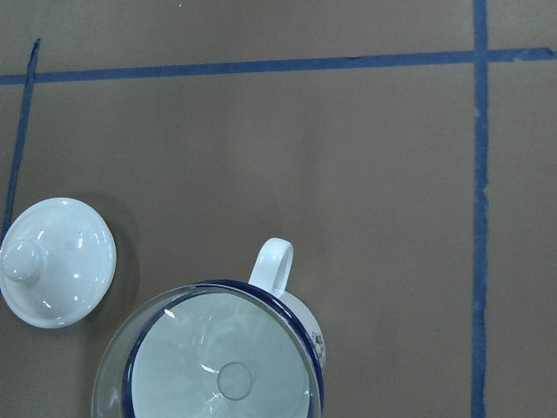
the spot at pixel (199,138)–the spot at pixel (211,161) distance (millimetres) = 23
viewer distance to the spot at pixel (428,313) (millimetres) = 288
the spot at pixel (199,138) camera depth (millimetres) = 341
the spot at pixel (546,27) observed depth (millimetres) = 300
range to the spot at pixel (214,357) (millimetres) = 221
range to the spot at pixel (229,276) (millimetres) = 319
